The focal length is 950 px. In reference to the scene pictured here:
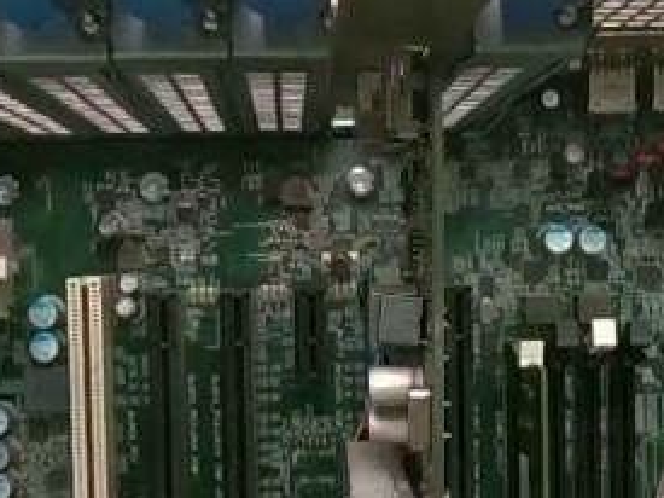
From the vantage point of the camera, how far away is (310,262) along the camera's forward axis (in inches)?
10.70

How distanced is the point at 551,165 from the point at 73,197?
0.137 meters

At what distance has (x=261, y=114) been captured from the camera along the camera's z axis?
9.21 inches

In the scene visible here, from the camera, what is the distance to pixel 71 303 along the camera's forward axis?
0.255 m

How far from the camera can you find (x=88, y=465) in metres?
0.255

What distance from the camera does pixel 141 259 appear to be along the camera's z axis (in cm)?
26.9

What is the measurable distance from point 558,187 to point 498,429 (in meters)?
0.072

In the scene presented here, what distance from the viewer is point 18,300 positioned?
268 mm

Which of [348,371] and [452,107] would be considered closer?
[452,107]

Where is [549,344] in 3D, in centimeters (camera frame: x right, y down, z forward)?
(6.0, 2.7, 26.4)

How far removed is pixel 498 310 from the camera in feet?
0.894

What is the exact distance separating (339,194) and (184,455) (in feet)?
0.282

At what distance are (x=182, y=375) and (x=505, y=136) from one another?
4.52 inches

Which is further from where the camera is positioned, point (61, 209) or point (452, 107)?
point (61, 209)

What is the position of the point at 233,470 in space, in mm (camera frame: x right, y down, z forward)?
(-28, 63, 267)

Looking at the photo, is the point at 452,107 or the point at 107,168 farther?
the point at 107,168

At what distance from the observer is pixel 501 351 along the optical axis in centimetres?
27.3

